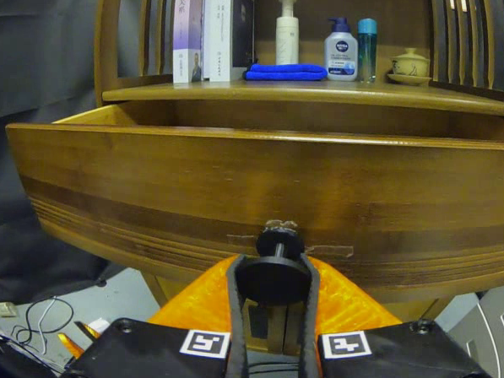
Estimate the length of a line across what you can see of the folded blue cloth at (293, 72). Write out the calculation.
Physical span ≈ 13.3 cm
Opposite edges: (246, 72), (326, 72)
Span in pixels = 326 − 246 = 80 px
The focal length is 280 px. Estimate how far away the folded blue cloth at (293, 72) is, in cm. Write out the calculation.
Depth = focal length × physical span ÷ span in pixels = 280 × 13.3 ÷ 80 = 46.5 cm
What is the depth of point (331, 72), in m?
0.481
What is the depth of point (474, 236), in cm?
15.2
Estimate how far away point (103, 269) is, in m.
0.849
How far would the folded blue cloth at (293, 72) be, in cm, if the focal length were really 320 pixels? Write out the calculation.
Depth = focal length × physical span ÷ span in pixels = 320 × 13.3 ÷ 80 = 53.2 cm
